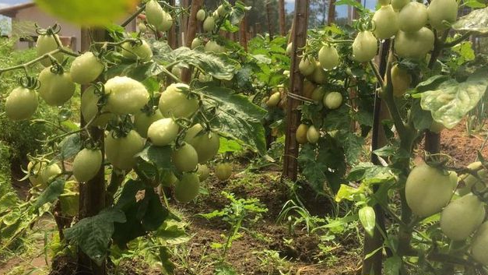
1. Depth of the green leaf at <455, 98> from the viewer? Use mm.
941 mm or so.
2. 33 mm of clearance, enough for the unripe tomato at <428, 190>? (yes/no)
No
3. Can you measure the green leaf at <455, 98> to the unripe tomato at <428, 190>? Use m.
About 0.144 m, straight-line.
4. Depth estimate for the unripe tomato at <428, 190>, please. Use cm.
Its depth is about 102.7 cm.
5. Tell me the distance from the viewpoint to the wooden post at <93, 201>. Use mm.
1182 mm, roughly.
